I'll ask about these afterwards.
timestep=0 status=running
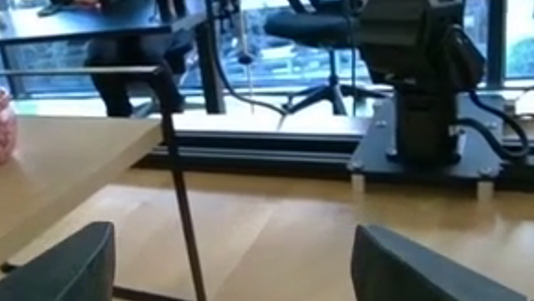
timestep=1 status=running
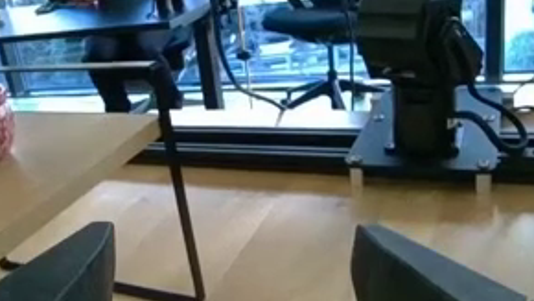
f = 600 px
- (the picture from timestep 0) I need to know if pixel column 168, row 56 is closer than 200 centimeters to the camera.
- No.
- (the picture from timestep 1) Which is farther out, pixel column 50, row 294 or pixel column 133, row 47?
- Pixel column 133, row 47, by depth.
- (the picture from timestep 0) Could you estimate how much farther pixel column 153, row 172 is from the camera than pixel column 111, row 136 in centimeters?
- I'd say 31.7 centimeters.
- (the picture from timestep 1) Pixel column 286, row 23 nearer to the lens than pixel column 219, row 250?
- No.
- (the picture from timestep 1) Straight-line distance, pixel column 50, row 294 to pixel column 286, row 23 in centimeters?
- Straight line: 299.5 centimeters.
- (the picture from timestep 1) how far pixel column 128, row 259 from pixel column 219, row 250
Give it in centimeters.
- Roughly 8.0 centimeters in a straight line.
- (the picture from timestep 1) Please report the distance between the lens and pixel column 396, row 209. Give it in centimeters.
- Around 53.6 centimeters.
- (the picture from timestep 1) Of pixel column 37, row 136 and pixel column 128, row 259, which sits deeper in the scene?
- My answer is pixel column 128, row 259.
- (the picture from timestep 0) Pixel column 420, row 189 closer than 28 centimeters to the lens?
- No.
